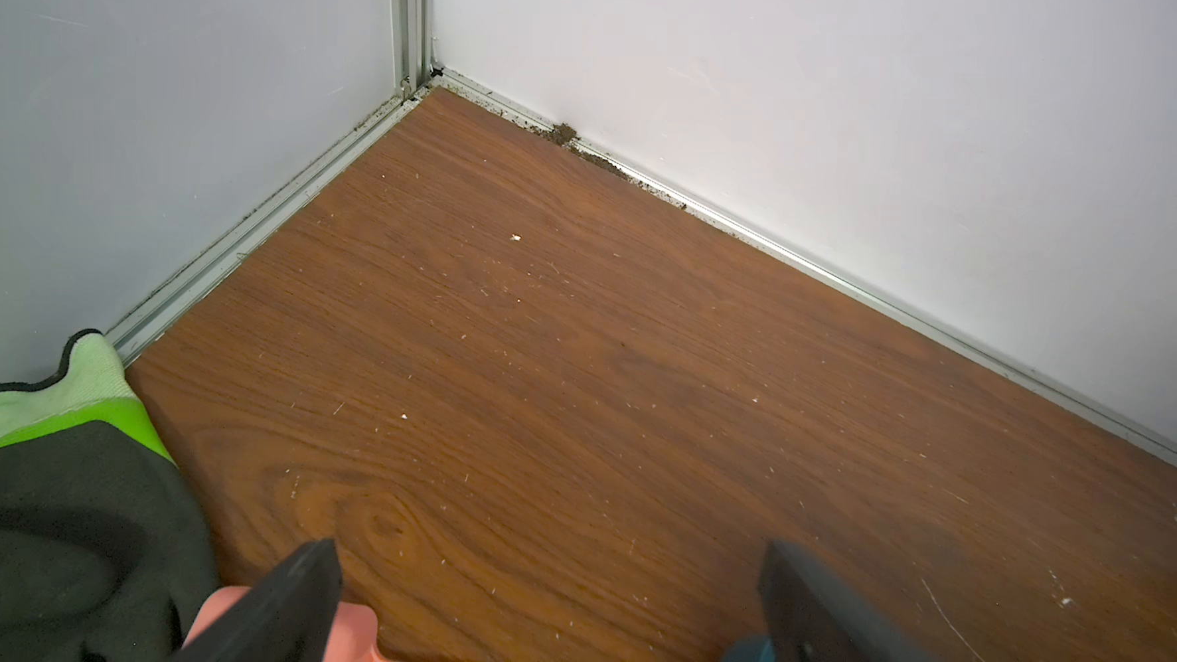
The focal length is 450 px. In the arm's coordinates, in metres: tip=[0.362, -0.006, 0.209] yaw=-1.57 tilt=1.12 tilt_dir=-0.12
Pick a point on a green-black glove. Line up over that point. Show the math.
Green-black glove: pixel (60, 520)
Where the gripper would land: (451, 600)
Error right in the picture ≈ -0.202 m
Error up in the picture ≈ 0.029 m
Picture right, in the arm's axes = (cos(yaw), sin(yaw)) = (cos(-1.57), sin(-1.57)) = (0.001, -1.000)
Picture up, in the arm's axes = (-sin(yaw), cos(yaw)) = (1.000, 0.001)
Move = error right * picture right + error up * picture up = -0.202 * (0.001, -1.000) + 0.029 * (1.000, 0.001) = (0.029, 0.202) m
New position = tip + move = (0.362, -0.006) + (0.029, 0.202) = (0.391, 0.196) m
Distance to move = sqrt(0.029^2 + 0.202^2) = 0.204 m
Lined up before moving (within 0.02 m)? 0.204 >= 0.02, so no
